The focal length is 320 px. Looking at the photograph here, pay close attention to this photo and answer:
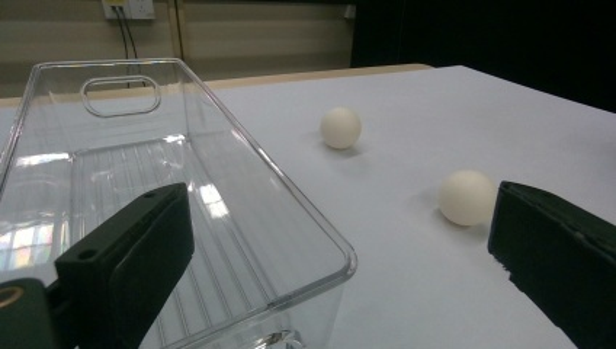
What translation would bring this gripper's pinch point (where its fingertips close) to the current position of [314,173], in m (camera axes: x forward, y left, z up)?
(0.158, 0.004, 0.007)

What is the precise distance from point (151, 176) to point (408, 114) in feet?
1.011

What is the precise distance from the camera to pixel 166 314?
15.4cm

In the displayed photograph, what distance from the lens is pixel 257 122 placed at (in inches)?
13.37

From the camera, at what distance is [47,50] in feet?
3.714

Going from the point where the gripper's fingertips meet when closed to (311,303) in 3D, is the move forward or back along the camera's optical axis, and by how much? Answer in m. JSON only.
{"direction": "back", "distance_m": 0.021}

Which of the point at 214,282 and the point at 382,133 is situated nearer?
the point at 214,282

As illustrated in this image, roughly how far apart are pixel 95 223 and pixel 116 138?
10.8 centimetres

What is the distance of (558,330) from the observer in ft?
0.549

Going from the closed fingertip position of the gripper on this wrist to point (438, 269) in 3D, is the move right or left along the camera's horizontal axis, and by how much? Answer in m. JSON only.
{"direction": "right", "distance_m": 0.070}

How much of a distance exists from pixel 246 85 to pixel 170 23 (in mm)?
1041

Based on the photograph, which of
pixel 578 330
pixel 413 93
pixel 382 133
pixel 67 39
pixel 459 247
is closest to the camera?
pixel 578 330

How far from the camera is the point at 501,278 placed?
0.628 ft

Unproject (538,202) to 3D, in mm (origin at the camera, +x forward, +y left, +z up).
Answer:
(68, -51, -6)

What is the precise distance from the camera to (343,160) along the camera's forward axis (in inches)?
11.48

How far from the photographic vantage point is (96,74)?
0.244 meters

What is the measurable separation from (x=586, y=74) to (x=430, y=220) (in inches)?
32.67

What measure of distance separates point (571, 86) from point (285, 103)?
80.7 cm

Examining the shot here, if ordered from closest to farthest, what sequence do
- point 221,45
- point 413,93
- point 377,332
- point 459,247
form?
point 377,332 → point 459,247 → point 413,93 → point 221,45

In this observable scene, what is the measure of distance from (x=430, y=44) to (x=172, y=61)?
110.2cm

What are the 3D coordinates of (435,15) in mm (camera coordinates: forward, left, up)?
(1097, -451, 557)

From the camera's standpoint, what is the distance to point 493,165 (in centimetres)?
31.0

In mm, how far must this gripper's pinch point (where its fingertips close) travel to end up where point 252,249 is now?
98

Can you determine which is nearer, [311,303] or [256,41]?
[311,303]

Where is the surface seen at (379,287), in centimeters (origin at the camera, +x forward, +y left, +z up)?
(17.8, -4.2, -6.4)

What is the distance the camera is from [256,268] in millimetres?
180
